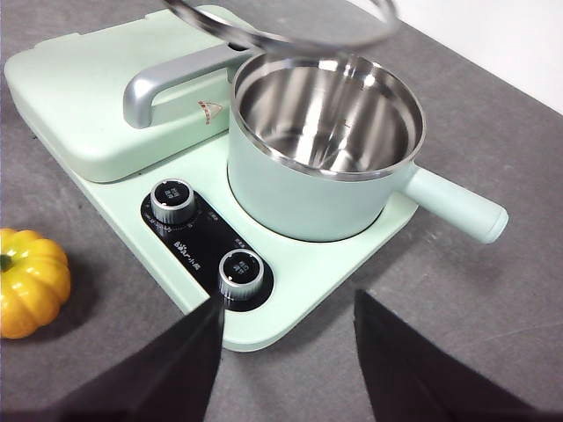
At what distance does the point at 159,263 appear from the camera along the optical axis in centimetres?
30.0

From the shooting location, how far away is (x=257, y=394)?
0.308 metres

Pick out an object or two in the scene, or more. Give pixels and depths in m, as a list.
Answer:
- steamer [317,189]: 0.280 m
- steel handle [163,83]: 0.318 m

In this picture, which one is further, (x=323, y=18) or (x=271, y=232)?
(x=323, y=18)

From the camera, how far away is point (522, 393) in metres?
0.343

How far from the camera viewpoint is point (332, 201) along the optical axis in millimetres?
291

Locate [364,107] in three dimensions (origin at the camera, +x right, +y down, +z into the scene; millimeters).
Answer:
(69, -93, 359)

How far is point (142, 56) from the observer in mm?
391

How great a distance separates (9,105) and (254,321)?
1.265ft

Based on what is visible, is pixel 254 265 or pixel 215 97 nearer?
pixel 254 265

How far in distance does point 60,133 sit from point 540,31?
66.2cm

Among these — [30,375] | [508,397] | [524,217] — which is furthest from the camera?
[524,217]

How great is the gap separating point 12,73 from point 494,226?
424 millimetres

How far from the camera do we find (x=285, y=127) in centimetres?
37.1

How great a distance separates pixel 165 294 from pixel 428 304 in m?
0.245

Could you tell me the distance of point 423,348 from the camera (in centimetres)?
8.6

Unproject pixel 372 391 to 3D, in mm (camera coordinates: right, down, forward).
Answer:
(22, 47, 104)

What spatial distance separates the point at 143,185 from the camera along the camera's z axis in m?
0.341
